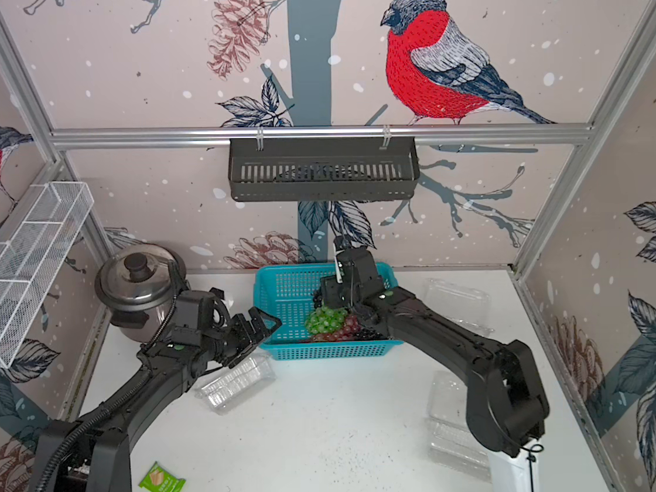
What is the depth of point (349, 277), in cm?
77.0
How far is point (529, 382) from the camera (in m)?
0.561
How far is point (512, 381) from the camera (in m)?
0.602
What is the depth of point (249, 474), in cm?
87.0
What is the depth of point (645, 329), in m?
0.793
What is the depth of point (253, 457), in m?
0.894
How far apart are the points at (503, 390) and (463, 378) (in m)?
0.058
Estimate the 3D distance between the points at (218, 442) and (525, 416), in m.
0.588
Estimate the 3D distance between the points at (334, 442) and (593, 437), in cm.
59.8
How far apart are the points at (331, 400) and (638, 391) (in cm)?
60.2
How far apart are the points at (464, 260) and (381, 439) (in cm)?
64.2
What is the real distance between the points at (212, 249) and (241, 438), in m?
0.567
